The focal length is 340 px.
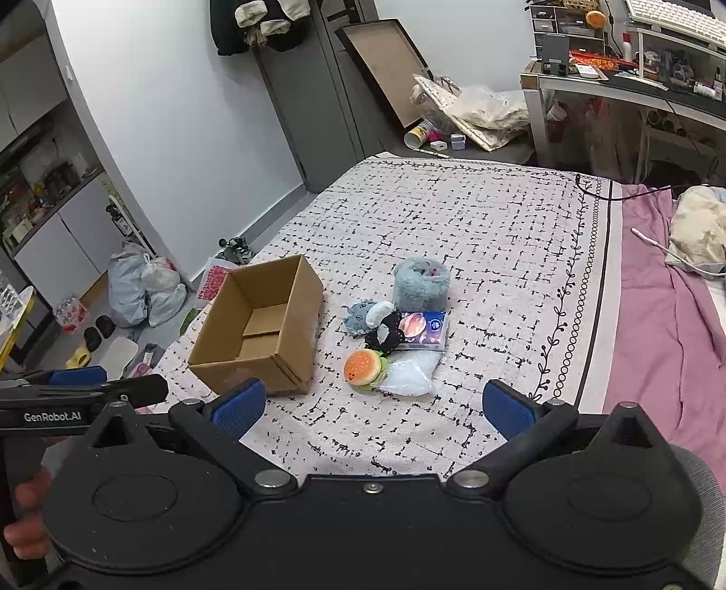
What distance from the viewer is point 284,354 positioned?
15.59 inches

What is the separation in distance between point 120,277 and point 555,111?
1.898 meters

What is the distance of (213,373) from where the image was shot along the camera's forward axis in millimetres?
410

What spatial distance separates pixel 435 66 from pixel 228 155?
1.058m

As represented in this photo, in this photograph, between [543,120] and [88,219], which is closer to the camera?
[543,120]

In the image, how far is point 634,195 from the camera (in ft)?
1.688

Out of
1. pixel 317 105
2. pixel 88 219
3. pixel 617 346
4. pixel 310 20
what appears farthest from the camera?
pixel 88 219

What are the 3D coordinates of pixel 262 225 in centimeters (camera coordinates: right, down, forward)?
(-59.9, -40.5, 173.8)

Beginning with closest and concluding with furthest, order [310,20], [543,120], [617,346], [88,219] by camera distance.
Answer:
[617,346] → [543,120] → [310,20] → [88,219]

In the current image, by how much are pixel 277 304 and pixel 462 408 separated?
1.204 feet

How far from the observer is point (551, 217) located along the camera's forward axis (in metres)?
0.536

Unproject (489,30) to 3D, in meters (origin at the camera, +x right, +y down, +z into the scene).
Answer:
(0.393, -0.910, 0.821)

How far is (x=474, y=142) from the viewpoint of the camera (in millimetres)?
904

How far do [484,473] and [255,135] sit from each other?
1.862 metres

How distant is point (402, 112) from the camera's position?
95.8 centimetres

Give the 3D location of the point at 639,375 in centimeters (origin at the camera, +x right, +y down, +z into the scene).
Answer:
(32.6, 9.2, 31.2)

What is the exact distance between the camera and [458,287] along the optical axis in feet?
1.604

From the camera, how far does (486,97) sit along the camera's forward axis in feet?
2.863

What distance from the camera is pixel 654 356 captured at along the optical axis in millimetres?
317

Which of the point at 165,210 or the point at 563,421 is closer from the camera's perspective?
the point at 563,421

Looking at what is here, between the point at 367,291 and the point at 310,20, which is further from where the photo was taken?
the point at 310,20

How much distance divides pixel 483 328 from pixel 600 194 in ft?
1.413

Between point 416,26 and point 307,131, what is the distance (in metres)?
0.856
